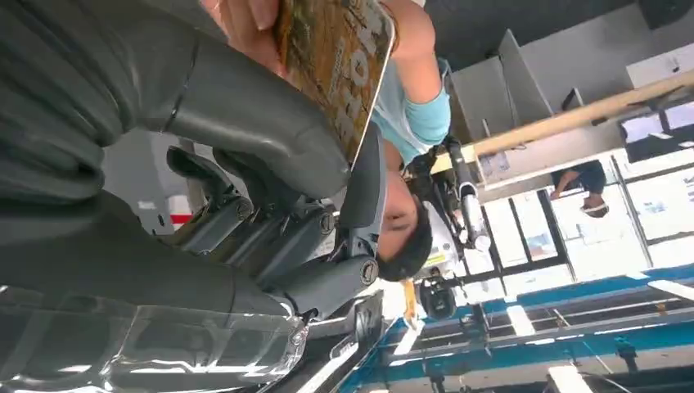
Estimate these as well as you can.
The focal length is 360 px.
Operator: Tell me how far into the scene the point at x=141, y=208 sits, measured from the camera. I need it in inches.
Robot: 52.7 in
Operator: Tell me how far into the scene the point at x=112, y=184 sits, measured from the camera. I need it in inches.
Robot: 49.7 in
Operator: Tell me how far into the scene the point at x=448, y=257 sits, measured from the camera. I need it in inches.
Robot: 76.0 in
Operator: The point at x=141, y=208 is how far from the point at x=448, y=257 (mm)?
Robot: 1486 mm
